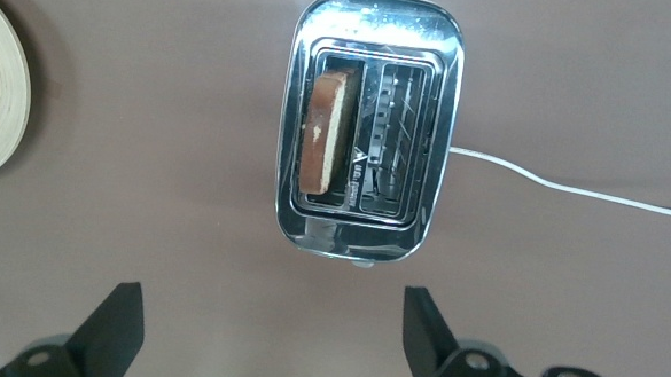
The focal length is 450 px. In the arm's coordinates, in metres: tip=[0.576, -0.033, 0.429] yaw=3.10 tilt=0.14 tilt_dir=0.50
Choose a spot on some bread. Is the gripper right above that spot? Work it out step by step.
Bread: pixel (327, 134)
Going straight down, the gripper lands at: (319, 162)
Error right in the picture ≈ 0.007 m
Error up in the picture ≈ 0.023 m
Picture right, in the arm's axes = (cos(yaw), sin(yaw)) = (cos(3.10), sin(3.10)) = (-0.999, 0.042)
Picture up, in the arm's axes = (-sin(yaw), cos(yaw)) = (-0.042, -0.999)
Move = error right * picture right + error up * picture up = 0.007 * (-0.999, 0.042) + 0.023 * (-0.042, -0.999) = (-0.008, -0.023) m
Goal = tip + move = (0.576, -0.033) + (-0.008, -0.023) = (0.568, -0.056) m
Length of the move = sqrt((-0.008)^2 + (-0.023)^2) = 0.024 m
Lined up (within 0.02 m)? 0.024 >= 0.02, so no
